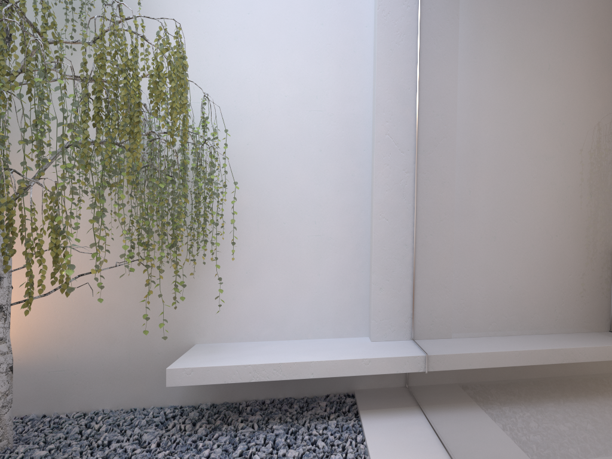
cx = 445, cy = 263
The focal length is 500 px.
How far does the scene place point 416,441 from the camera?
272 cm

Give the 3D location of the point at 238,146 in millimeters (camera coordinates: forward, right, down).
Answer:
(3421, -1436, -799)

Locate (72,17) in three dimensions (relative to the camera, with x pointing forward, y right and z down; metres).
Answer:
(3.15, -2.38, -1.54)

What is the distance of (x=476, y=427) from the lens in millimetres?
2110

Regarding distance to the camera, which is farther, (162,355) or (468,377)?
(162,355)

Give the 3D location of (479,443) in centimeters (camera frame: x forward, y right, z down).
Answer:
(207, 15, 74)

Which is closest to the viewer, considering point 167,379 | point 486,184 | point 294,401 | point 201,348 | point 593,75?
point 593,75

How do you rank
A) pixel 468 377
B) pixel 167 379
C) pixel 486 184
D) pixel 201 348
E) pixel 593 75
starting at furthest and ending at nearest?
pixel 201 348 > pixel 167 379 > pixel 468 377 > pixel 486 184 > pixel 593 75

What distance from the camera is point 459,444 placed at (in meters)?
2.35

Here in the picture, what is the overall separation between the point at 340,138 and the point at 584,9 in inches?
101

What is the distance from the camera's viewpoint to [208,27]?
3.34 meters

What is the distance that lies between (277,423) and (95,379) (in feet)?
4.26

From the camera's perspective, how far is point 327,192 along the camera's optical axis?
358cm

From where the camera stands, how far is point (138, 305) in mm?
3313

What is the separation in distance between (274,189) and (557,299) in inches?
104

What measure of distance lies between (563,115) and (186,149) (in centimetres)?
263

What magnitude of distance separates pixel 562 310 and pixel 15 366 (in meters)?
3.54

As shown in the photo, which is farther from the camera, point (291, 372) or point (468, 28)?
point (291, 372)

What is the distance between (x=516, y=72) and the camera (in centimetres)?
173

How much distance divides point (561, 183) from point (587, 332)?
0.42m

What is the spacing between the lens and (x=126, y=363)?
3309 mm

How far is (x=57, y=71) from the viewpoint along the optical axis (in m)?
2.36
